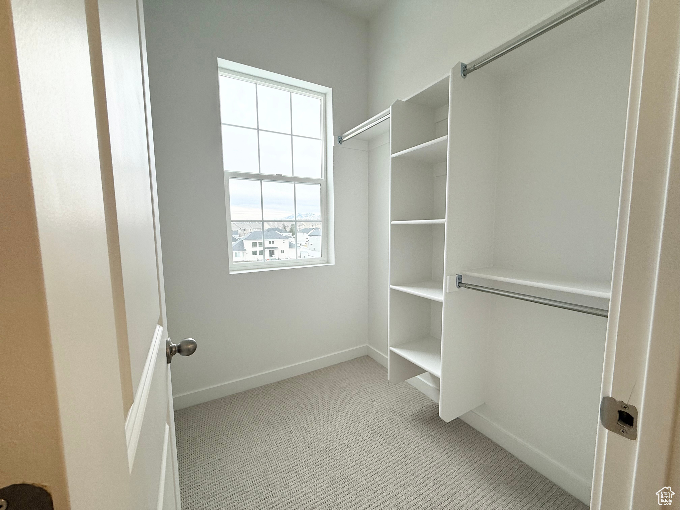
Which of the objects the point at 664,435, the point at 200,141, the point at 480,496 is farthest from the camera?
the point at 200,141

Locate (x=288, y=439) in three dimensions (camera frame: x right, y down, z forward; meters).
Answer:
(-0.32, 1.14, 1.80)

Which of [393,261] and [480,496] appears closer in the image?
[480,496]

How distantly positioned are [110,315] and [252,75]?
8.30 ft

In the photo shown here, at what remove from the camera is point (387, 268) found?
2.56 meters

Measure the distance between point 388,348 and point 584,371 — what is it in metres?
1.15

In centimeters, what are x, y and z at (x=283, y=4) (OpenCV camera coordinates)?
(-43, -191, 222)

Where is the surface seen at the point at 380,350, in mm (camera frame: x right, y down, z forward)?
(379, 900, 2732)

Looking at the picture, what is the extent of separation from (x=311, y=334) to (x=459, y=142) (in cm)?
190

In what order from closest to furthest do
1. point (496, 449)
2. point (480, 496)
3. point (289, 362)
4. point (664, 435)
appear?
point (664, 435), point (480, 496), point (496, 449), point (289, 362)

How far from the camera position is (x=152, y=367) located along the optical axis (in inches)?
22.1

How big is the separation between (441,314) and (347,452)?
109cm

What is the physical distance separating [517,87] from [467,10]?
62cm

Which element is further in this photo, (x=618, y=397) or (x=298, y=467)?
(x=298, y=467)

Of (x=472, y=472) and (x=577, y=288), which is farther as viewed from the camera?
(x=472, y=472)

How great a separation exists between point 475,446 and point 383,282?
1.34 metres

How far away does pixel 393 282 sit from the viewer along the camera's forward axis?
6.59 feet

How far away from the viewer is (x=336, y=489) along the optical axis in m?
1.46

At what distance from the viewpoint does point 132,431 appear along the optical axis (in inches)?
14.8

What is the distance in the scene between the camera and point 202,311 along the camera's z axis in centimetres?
214

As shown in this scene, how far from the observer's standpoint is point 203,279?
213cm

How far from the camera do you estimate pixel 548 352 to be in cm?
151

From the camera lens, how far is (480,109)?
60.9 inches
